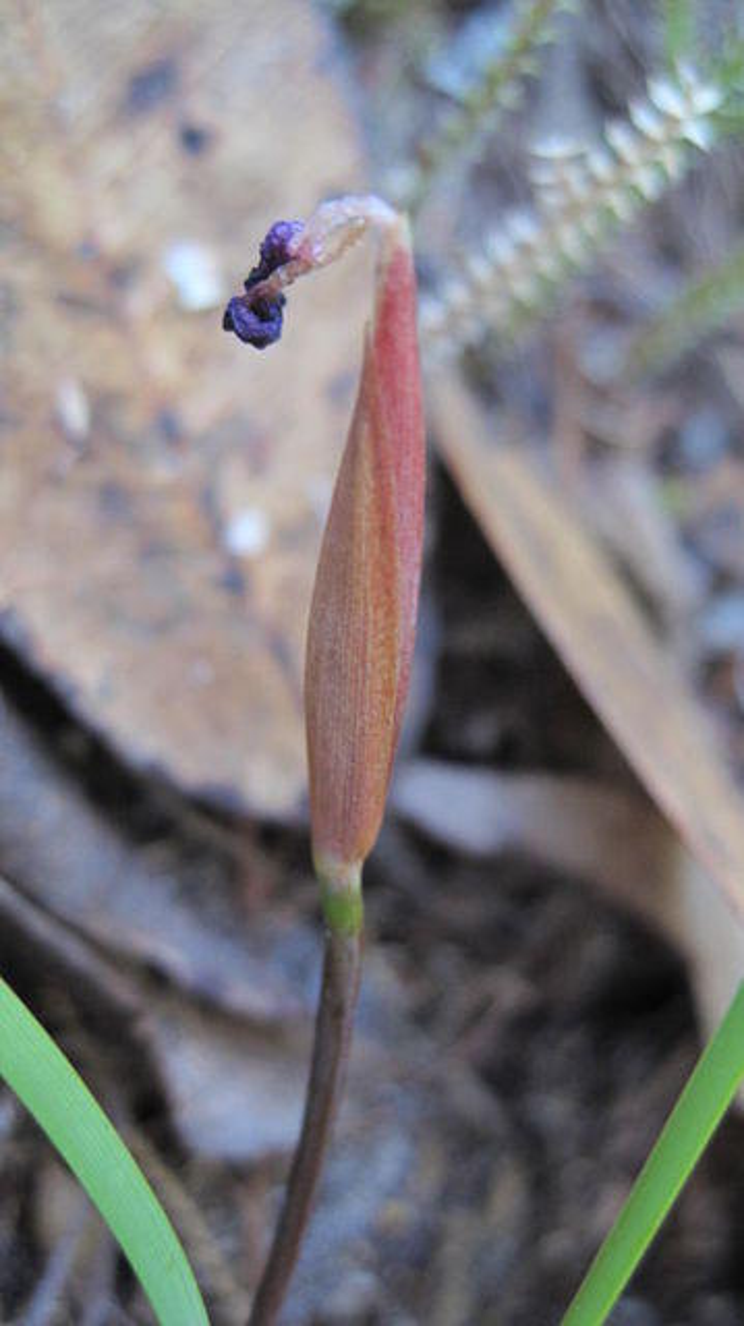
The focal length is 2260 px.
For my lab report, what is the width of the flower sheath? ~0.6 cm
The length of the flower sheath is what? ~4.1 cm
